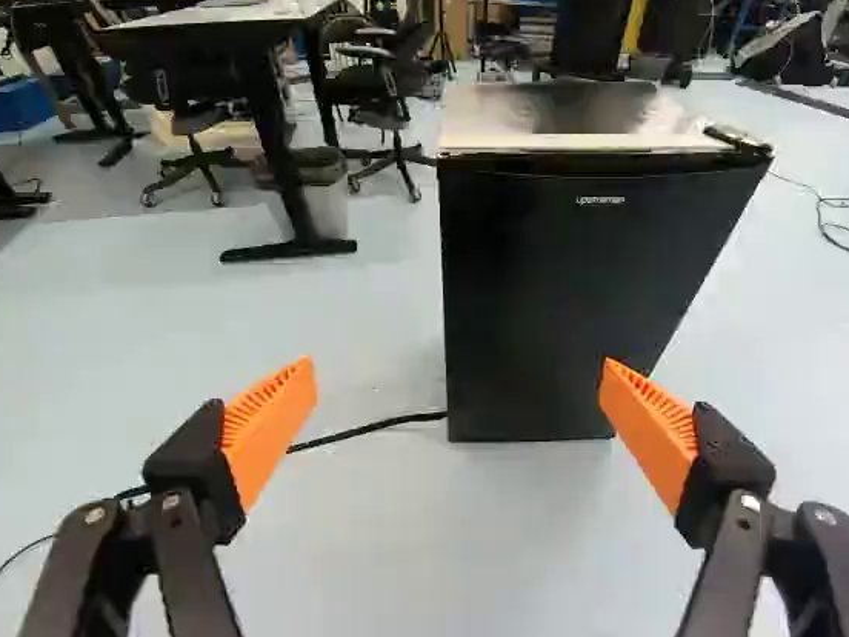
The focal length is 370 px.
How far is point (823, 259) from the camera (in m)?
1.66
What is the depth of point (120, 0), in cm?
155.9
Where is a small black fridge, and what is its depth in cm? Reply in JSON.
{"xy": [548, 316], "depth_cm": 67.8}
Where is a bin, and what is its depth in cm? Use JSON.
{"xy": [316, 193], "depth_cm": 143.5}
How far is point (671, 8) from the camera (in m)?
3.61
